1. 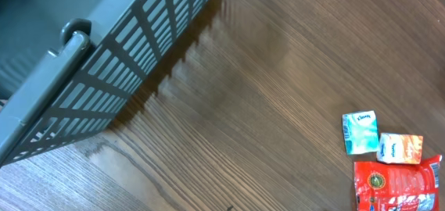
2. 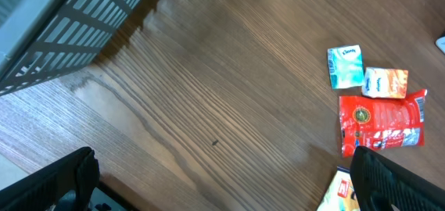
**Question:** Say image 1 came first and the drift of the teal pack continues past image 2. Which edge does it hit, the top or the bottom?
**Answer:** The top

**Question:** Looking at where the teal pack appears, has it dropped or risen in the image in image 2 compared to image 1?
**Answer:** Risen

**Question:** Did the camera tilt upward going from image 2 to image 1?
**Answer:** Yes

